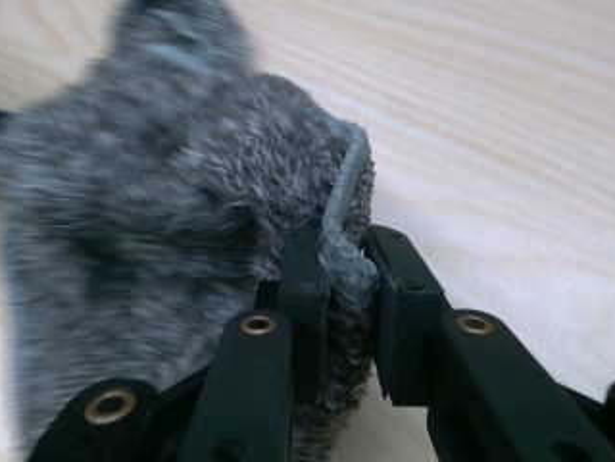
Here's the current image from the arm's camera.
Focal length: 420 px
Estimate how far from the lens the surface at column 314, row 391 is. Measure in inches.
3.0
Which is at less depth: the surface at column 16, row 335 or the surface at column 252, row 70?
surface at column 16, row 335
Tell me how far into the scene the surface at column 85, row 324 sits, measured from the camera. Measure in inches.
4.7
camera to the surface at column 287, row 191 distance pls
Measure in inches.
4.9
